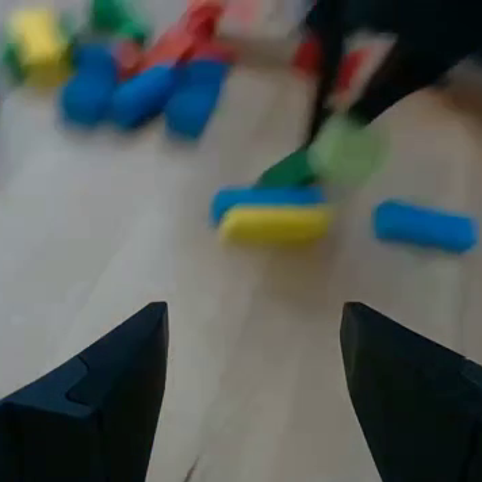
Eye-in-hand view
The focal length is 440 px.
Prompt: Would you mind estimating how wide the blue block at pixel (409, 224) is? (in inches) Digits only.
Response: 1.1

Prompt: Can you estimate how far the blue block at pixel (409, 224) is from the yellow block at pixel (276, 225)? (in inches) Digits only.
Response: 4.3

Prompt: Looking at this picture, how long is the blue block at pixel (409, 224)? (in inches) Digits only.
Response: 3.2

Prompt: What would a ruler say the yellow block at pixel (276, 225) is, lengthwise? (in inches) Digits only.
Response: 3.0

